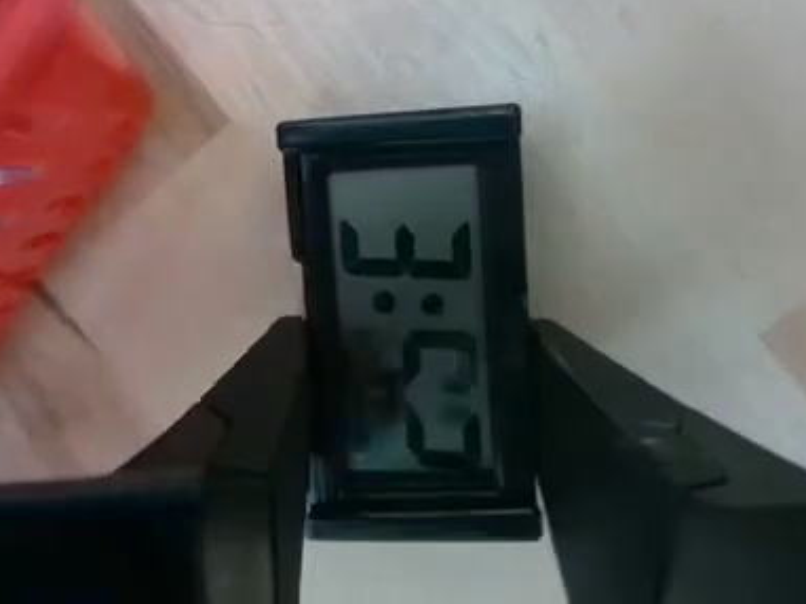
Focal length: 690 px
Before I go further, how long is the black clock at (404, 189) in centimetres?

5.7 cm

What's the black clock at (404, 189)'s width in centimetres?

3.0 cm

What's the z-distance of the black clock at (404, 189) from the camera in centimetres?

9.2 cm

